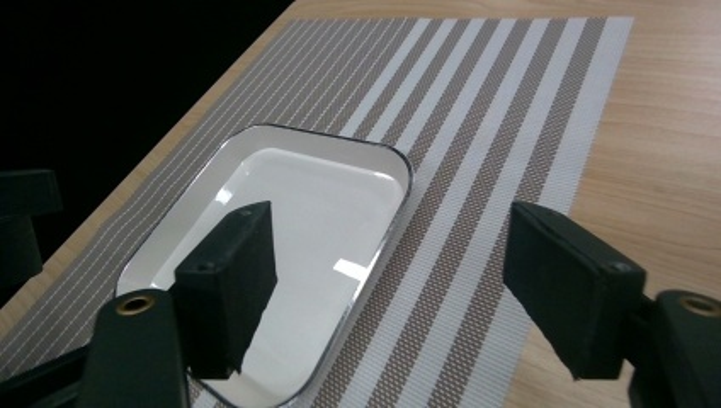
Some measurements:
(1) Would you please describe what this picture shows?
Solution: An empty white tray with a dark rim sits on a striped placemat on a wooden table, with dark gripper fingers in the foreground.
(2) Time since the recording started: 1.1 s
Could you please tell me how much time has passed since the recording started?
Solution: 1.1 s
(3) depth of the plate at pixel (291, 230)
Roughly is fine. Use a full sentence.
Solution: The camera is separated from the plate at pixel (291, 230) by 223 millimetres.
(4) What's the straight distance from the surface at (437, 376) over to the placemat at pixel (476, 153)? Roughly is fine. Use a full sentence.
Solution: The placemat at pixel (476, 153) lies at a distance from the surface at (437, 376) of about 121 millimetres.
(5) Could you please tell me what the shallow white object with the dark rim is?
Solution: A rectangular tray
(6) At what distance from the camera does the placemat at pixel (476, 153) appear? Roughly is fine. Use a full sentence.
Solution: In this image, the depth of the placemat at pixel (476, 153) is roughly 211 millimetres.
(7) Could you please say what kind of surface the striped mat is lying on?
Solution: A light wood-look table
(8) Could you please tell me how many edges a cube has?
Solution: 12 edges
